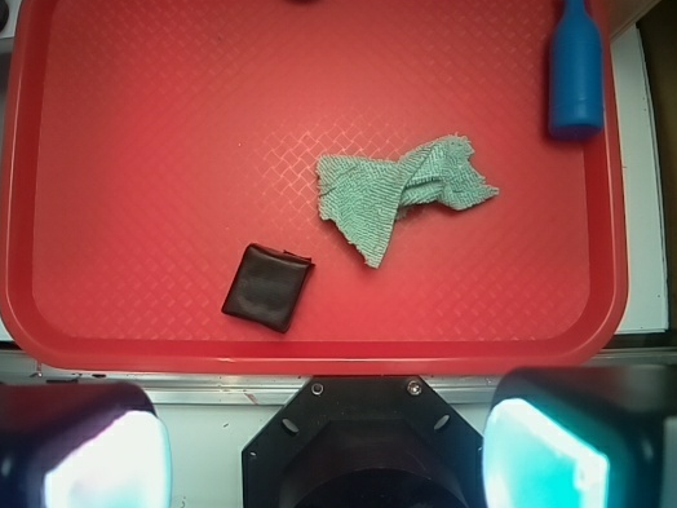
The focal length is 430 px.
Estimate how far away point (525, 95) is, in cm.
29.5
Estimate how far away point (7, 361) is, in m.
0.287
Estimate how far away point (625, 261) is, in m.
0.273
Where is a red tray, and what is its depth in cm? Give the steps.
Position in the image: (182, 88)
Opposite edges: (4, 157), (618, 157)
Span in pixels = 618 - 4 = 614 px
Physical span ≈ 41.7 cm
Depth = focal length × physical span / span in pixels = 430 × 41.7 / 614 = 29.2 cm
